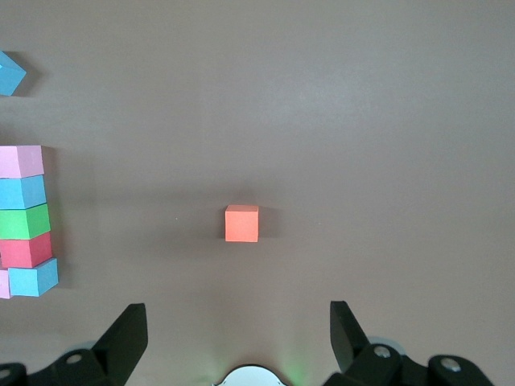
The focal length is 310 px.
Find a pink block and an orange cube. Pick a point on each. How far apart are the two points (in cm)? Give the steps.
Pink block: pixel (20, 161), depth ≈ 58.4 cm
Orange cube: pixel (242, 217), depth ≈ 58.9 cm
Offset in the image plane ≈ 43.4 cm
Depth offset = 58.9 − 58.4 = 0.5 cm
Straight-line distance = √(offset in the image plane² + depth offset²) = √(43.4² + 0.5²) = 43.4 cm
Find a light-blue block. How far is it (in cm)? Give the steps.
Position in the image: (27, 281)
Edges: (31, 268), (38, 296)
Span in the image = √((38 − 31)² + (296 − 268)²) = 29 px
Physical span ≈ 5.9 cm
Distance from the camera = focal length × physical span ÷ span in the image = 310 × 5.9 ÷ 29 = 63.1 cm
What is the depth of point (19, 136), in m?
0.633
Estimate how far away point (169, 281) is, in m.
0.682
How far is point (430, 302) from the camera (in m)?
0.672
